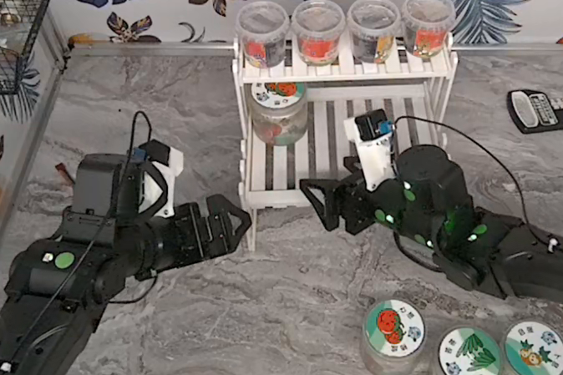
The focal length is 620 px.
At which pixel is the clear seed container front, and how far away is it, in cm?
(318, 26), 79.5 cm
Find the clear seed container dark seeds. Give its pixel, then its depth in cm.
(375, 22), 80.1 cm
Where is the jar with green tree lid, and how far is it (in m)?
(464, 373), 0.772 m
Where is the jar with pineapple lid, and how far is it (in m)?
(536, 354), 0.785 m
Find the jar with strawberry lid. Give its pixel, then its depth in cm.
(393, 331), 80.4 cm
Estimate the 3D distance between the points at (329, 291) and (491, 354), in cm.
25.3
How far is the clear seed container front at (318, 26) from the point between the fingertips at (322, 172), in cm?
19.6
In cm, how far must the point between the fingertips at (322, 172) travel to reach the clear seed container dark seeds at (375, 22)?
21.2
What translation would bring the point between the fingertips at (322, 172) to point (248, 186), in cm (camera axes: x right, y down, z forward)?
-10.5, 2.3, 3.7
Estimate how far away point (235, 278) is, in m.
0.94
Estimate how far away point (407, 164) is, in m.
0.67
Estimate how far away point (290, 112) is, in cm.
87.9
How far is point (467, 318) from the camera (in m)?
0.91
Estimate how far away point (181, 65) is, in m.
1.22
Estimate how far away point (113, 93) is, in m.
1.18
